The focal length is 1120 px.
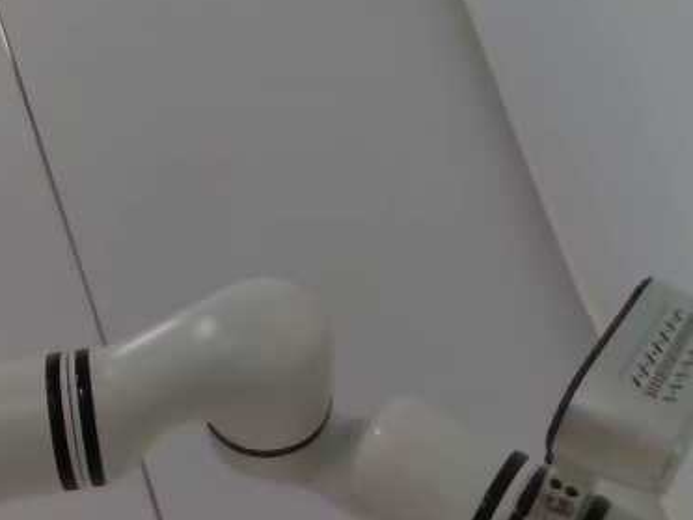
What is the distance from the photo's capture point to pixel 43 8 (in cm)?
87.6

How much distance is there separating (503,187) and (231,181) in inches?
8.93

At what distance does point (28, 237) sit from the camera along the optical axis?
848 mm

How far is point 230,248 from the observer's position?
0.885 meters

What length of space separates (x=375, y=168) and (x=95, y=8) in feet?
0.849

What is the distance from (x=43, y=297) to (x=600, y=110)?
1.414 ft

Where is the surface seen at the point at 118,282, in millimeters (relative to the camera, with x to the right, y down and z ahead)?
(-175, 17, 858)

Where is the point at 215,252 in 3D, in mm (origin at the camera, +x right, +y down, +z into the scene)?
(-103, -6, 881)

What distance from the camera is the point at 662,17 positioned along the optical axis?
29.05 inches

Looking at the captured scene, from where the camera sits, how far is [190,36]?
90.0 cm

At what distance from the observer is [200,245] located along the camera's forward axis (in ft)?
2.885

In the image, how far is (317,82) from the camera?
918mm

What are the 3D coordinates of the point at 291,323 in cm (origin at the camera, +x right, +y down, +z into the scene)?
(-2.3, 2.7, 47.3)

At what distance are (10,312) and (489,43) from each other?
0.430m

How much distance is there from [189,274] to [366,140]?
18.3cm

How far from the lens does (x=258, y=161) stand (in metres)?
0.899

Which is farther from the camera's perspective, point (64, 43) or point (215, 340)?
point (64, 43)

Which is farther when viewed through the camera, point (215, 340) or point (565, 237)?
point (565, 237)

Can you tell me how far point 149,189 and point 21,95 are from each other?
12.3cm

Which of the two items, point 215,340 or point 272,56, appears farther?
point 272,56

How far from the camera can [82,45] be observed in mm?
879
